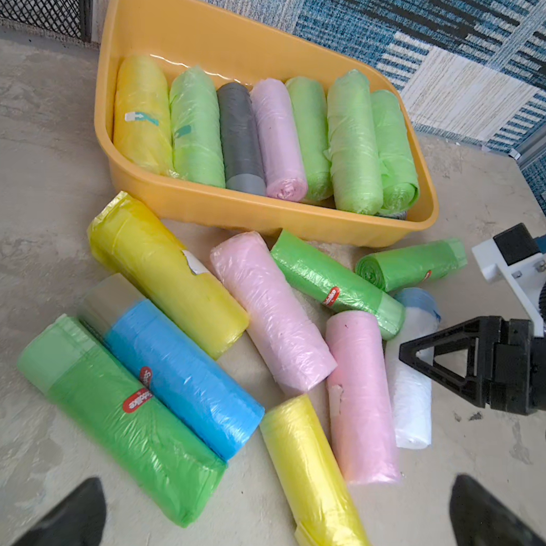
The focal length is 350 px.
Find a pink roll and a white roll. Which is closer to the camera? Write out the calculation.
Pink roll: pixel (361, 400), depth ≈ 29.0 cm
White roll: pixel (411, 400), depth ≈ 32.1 cm
Depths: 29.0 < 32.1
Closer: pink roll
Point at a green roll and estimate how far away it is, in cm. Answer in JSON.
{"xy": [332, 292], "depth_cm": 33.3}
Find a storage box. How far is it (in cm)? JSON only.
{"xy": [271, 216], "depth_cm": 31.5}
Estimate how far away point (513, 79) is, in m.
0.570
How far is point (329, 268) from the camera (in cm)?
33.1
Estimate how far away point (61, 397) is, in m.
0.217
